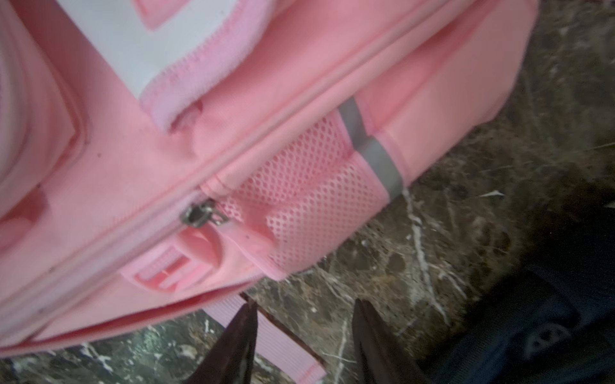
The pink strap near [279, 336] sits 171 mm from the camera.
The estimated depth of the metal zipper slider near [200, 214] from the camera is 87 mm.
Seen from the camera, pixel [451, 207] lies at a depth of 157 mm.
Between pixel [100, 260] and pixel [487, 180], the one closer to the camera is pixel [100, 260].
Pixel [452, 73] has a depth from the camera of 94 mm.
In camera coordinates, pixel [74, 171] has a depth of 82 mm.
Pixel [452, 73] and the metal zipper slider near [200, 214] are 121 mm apart.
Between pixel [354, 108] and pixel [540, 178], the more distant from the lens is pixel [540, 178].
